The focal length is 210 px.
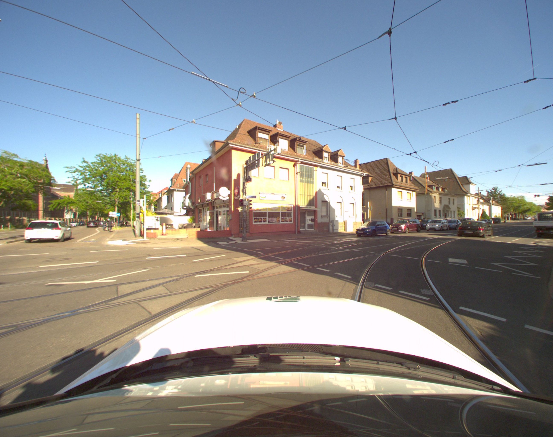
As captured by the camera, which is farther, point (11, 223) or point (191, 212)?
point (11, 223)

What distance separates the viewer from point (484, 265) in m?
6.73

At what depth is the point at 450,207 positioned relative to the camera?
4932cm

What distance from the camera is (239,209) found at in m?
17.4

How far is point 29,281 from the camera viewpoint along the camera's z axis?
5413 mm

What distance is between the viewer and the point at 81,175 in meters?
38.5

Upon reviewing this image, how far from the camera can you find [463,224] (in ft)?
56.4

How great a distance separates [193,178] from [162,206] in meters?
31.4

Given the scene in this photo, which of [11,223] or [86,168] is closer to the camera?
[86,168]

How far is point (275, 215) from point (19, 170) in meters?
44.2

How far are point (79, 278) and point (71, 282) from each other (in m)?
0.41

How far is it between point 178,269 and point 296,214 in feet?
49.7

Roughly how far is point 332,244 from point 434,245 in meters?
5.66

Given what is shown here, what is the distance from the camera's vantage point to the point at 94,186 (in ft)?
141

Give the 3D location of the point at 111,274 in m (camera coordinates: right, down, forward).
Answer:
(-4.82, 1.62, 5.92)

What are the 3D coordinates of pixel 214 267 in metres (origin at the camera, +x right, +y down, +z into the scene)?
(-2.14, 1.59, 6.71)

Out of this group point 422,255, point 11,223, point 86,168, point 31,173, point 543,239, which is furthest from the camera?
point 11,223

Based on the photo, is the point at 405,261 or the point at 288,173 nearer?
the point at 405,261

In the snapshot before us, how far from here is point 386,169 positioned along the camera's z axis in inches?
1418

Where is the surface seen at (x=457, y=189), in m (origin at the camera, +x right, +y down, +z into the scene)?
(51.77, -8.07, 60.44)

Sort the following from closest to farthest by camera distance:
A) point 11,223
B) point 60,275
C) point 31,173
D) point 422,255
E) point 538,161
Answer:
point 60,275 → point 422,255 → point 538,161 → point 31,173 → point 11,223

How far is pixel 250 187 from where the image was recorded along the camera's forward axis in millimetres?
17929

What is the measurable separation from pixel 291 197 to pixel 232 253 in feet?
40.4
